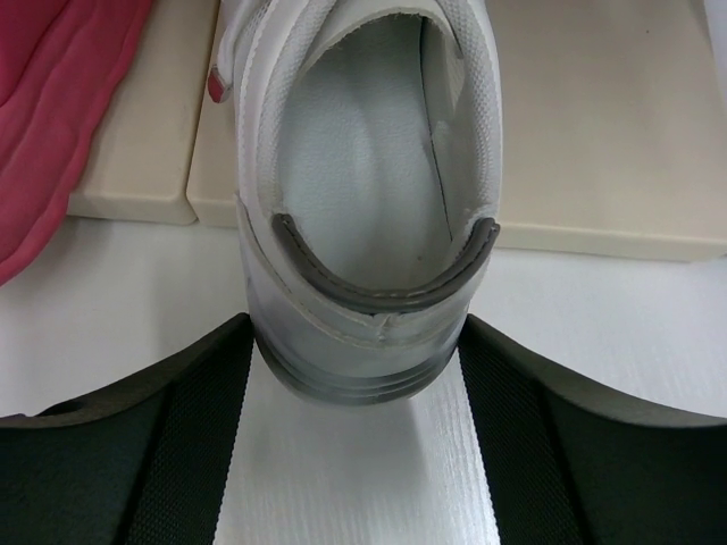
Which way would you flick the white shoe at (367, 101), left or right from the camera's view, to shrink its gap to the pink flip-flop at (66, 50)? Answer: left
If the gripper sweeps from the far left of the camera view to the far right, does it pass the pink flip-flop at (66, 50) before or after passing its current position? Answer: before
